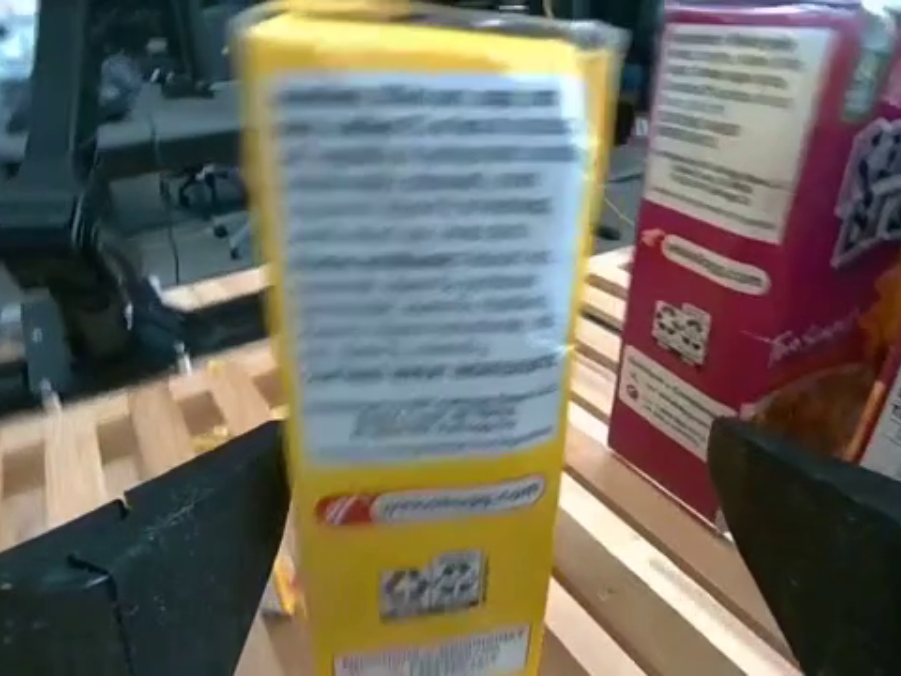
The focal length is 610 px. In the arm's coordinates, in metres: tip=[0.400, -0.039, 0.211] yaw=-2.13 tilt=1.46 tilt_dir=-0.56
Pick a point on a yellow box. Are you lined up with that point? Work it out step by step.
Yellow box: at (423, 282)
Going straight down, the gripper lands at: (504, 646)
Error right in the picture ≈ -0.013 m
Error up in the picture ≈ -0.019 m, ignoring height (the point only appears above the landing spot because of the viewpoint)
Picture right, in the arm's axes = (cos(yaw), sin(yaw)) = (cos(-2.13), sin(-2.13)) = (-0.531, -0.848)
Picture up, in the arm's axes = (-sin(yaw), cos(yaw)) = (0.848, -0.531)
Move = error right × picture right + error up × picture up = -0.013 × (-0.531, -0.848) + (-0.019) × (0.848, -0.531) = (-0.009, 0.021) m
New position = tip + move = (0.400, -0.039) + (-0.009, 0.021) = (0.391, -0.018) m
Length of the move = √((-0.009)² + 0.021²) = 0.023 m
Lined up (within 0.02 m)? 0.023 ≥ 0.02, so no
